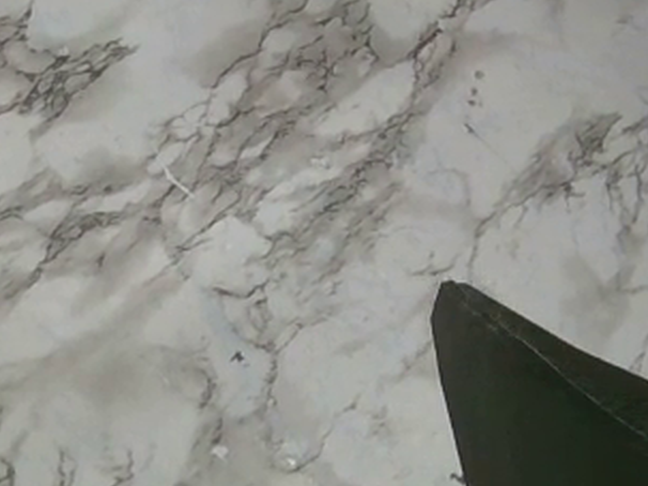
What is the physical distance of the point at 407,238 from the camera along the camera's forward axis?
474mm

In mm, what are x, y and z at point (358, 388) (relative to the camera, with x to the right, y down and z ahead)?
(17, 76, 449)

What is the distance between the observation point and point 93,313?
0.401 meters

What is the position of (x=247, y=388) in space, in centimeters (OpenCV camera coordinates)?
(-4.0, 7.3, 42.5)

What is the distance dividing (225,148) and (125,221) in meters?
0.068

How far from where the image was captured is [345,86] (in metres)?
0.475

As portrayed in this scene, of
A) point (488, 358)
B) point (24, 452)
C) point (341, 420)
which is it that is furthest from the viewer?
point (341, 420)

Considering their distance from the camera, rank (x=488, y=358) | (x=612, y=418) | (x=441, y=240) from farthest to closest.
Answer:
1. (x=441, y=240)
2. (x=488, y=358)
3. (x=612, y=418)

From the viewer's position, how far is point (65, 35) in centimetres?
41.7

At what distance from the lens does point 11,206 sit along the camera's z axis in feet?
1.291

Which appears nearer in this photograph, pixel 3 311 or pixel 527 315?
pixel 3 311

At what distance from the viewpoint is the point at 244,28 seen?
0.457 m

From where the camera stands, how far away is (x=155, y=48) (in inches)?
17.12

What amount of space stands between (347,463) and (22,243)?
0.198 m

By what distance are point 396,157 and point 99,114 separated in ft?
0.552

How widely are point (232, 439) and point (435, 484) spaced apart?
11.4 centimetres

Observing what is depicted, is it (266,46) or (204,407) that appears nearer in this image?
(204,407)

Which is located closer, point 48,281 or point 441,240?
point 48,281

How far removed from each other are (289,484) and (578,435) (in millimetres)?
348

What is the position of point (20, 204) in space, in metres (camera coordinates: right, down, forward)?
(-0.148, -0.019, 0.395)

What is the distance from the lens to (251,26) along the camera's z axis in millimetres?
459

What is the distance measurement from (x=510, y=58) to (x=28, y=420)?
347mm

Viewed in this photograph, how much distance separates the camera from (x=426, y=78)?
1.630ft
